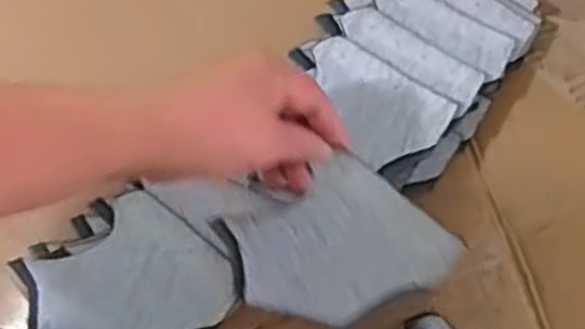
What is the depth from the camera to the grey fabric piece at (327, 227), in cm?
49.7
